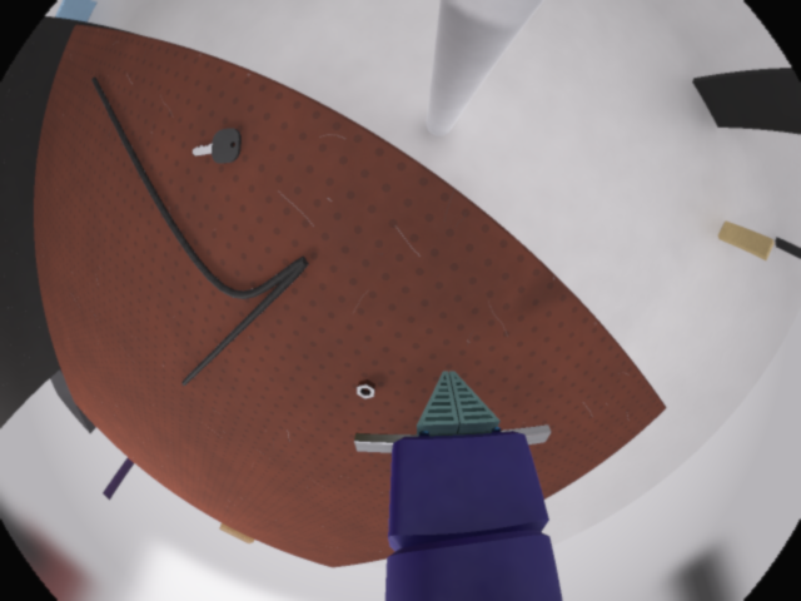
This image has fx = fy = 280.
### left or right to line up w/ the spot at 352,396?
Left

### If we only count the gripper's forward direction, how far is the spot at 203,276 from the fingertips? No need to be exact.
43 millimetres

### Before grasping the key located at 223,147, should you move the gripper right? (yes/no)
No

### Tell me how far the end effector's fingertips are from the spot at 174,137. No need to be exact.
258 millimetres

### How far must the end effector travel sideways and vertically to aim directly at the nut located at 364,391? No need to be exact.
Left: 57 millimetres and down: 43 millimetres

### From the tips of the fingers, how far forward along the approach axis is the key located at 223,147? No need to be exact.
46 millimetres

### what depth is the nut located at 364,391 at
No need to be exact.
212 millimetres

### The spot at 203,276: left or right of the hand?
Left

